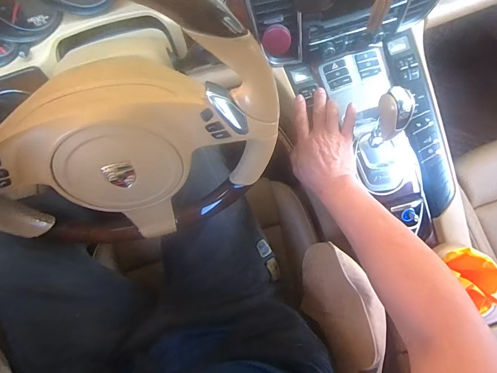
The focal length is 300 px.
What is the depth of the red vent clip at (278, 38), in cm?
46.5
